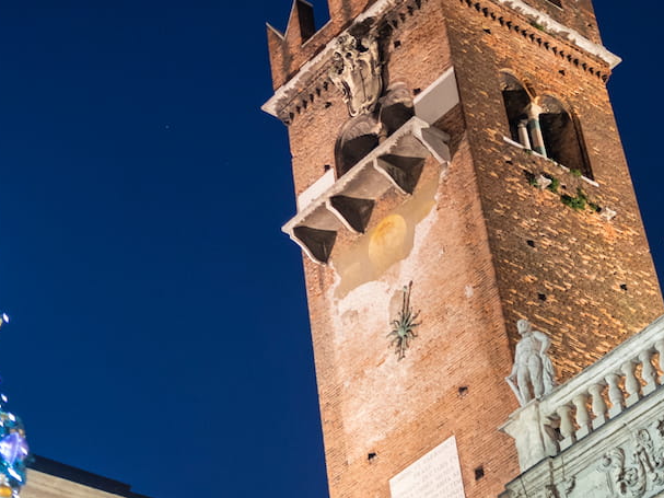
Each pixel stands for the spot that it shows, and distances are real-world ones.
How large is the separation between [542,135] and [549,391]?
10719 mm

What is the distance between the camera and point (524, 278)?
3075 cm

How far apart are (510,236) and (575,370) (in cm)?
286

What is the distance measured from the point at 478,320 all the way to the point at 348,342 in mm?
3625

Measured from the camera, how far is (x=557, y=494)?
79.8 ft

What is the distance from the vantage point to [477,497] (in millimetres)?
28313

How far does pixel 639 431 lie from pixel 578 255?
9434 mm

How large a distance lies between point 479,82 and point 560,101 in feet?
9.22

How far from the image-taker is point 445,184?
32.2 m

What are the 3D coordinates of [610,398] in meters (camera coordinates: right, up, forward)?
(3.95, -2.12, 24.18)

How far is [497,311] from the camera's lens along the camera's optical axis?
97.5ft

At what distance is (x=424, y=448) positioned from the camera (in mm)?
30010

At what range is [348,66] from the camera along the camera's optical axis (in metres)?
35.4

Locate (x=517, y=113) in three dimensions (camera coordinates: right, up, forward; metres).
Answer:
(3.80, 2.77, 34.86)

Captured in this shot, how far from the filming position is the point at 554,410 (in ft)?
82.8

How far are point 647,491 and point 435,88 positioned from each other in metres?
12.5

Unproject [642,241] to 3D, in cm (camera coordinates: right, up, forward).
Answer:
(629, 15, 3450)

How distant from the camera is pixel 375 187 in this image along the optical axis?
109 feet
